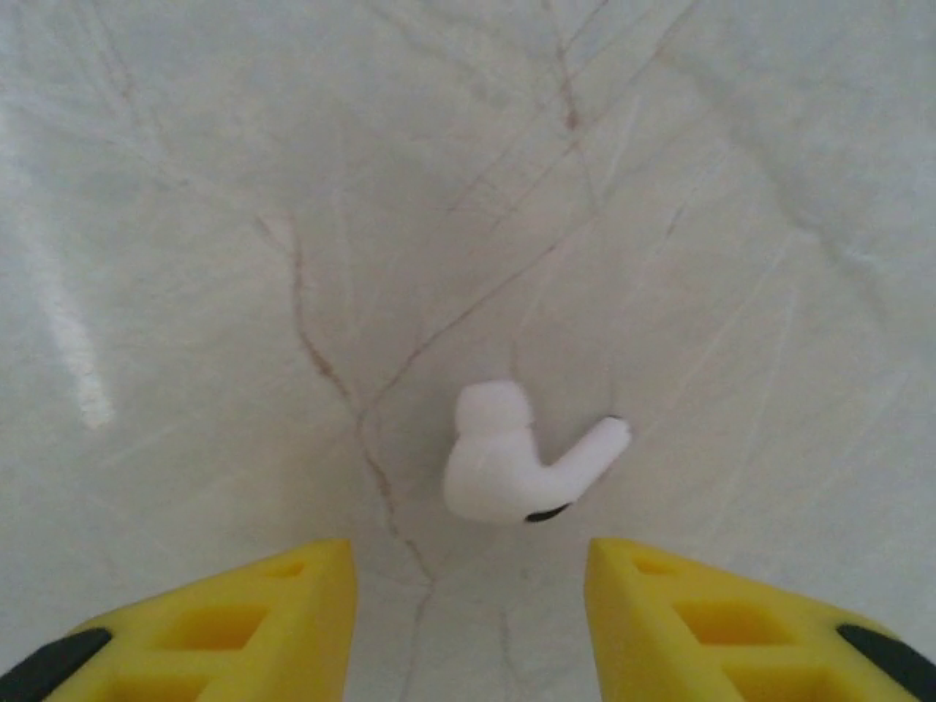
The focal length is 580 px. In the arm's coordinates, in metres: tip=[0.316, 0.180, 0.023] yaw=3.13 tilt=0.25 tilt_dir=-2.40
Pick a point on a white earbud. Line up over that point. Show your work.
White earbud: at (499, 481)
Where the gripper would land: (458, 529)
Offset right in the picture ≈ 0.006 m
Offset up in the picture ≈ 0.013 m
Picture right, in the arm's axes = (cos(yaw), sin(yaw)) = (cos(3.13), sin(3.13)) = (-1.000, 0.012)
Picture up, in the arm's axes = (-sin(yaw), cos(yaw)) = (-0.012, -1.000)
Move = offset right · picture right + offset up · picture up = 0.006 · (-1.000, 0.012) + 0.013 · (-0.012, -1.000) = (-0.006, -0.013) m
Goal = tip + move = (0.316, 0.180) + (-0.006, -0.013) = (0.310, 0.167) m
Distance to move = √((-0.006)² + (-0.013)²) = 0.014 m
Lined up before moving (within 0.02 m)? 0.014 < 0.02, so yes
